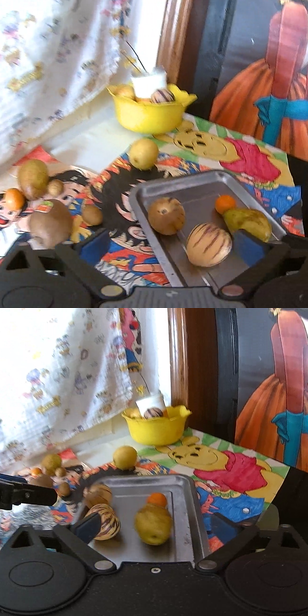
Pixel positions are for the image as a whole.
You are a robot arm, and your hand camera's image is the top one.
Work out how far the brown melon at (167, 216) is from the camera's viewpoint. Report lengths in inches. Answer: I'd say 9.9 in.
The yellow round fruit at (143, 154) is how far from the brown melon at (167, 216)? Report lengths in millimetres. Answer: 141 mm or so.
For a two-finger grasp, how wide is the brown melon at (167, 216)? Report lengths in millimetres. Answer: 48 mm, roughly.
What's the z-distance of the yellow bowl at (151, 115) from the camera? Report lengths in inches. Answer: 16.9 in, roughly.
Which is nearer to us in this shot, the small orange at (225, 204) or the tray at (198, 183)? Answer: The nearer one is the small orange.
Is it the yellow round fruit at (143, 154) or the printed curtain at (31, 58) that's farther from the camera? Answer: I'd go with the yellow round fruit.
